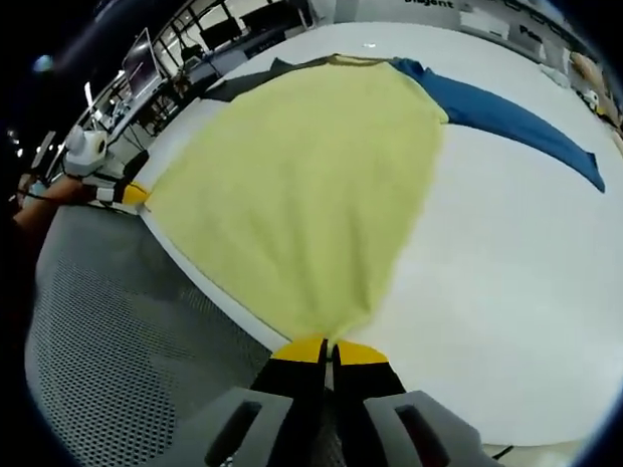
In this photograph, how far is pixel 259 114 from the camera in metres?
0.26

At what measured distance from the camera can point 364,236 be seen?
0.453 ft

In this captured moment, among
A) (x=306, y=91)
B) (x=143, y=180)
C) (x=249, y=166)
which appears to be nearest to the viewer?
(x=249, y=166)

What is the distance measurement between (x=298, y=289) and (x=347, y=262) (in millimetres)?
37

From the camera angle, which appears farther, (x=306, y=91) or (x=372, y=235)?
(x=306, y=91)

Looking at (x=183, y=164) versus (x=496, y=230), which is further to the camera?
(x=183, y=164)

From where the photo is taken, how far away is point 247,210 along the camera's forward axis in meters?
0.18

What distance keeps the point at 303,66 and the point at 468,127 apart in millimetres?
321

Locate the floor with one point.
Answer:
(97,332)

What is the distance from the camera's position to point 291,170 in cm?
18.8

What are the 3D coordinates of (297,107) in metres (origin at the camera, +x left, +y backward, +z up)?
(0.019, -0.239, 0.162)

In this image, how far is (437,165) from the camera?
14.9 centimetres

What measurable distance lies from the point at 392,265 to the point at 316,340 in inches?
2.58

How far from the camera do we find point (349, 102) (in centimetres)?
21.5

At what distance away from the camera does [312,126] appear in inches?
8.32

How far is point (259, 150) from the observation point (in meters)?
0.22

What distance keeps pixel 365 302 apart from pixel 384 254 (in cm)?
3.3

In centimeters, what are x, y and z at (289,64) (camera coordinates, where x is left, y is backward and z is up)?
(5.0, -34.8, 36.3)
